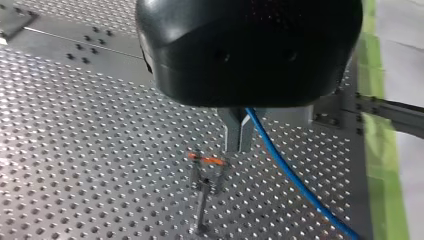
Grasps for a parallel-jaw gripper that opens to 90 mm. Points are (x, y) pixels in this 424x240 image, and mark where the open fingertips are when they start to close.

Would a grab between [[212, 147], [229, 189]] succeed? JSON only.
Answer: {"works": true}

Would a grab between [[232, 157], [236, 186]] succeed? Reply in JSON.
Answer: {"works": false, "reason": "misses"}

